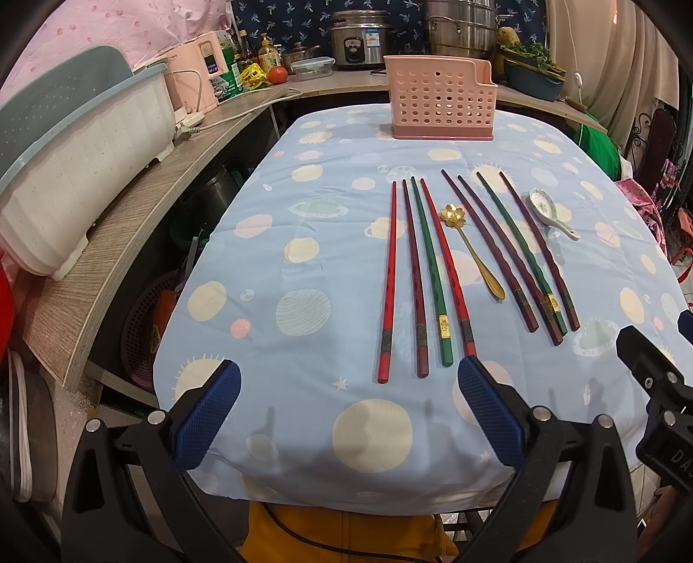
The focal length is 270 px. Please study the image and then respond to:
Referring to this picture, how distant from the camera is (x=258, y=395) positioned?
179mm

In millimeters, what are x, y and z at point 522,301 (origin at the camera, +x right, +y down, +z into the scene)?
(147, 17, 188)

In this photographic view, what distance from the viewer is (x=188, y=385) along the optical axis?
187mm

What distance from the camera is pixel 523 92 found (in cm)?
57.1

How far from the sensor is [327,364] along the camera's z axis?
188 mm

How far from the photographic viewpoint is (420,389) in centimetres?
16.7

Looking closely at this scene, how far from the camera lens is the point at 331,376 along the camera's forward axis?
0.182 meters

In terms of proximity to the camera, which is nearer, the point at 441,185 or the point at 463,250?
the point at 463,250

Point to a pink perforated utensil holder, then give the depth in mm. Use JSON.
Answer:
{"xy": [440, 103], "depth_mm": 338}

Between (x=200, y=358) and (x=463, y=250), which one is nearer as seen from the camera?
(x=200, y=358)

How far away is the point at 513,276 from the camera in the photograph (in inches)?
8.05

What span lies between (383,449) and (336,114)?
0.627 m

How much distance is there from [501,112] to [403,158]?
16.37 inches

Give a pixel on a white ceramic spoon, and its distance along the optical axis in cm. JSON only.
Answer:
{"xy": [548, 210], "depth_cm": 25.2}

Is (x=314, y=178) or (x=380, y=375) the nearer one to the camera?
(x=380, y=375)

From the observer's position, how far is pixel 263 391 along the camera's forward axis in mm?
180

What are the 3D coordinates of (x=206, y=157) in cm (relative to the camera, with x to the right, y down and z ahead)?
(-21.4, -18.7, 33.2)

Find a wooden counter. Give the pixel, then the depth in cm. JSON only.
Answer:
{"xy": [129, 216], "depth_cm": 25.7}

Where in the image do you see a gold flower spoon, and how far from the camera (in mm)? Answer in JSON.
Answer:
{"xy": [471, 251], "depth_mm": 234}

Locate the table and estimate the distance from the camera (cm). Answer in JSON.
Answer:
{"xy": [302, 242], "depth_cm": 26.8}

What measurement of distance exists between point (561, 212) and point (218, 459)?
0.443m

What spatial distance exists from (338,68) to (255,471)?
1.147m

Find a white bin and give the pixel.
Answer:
[73, 173]
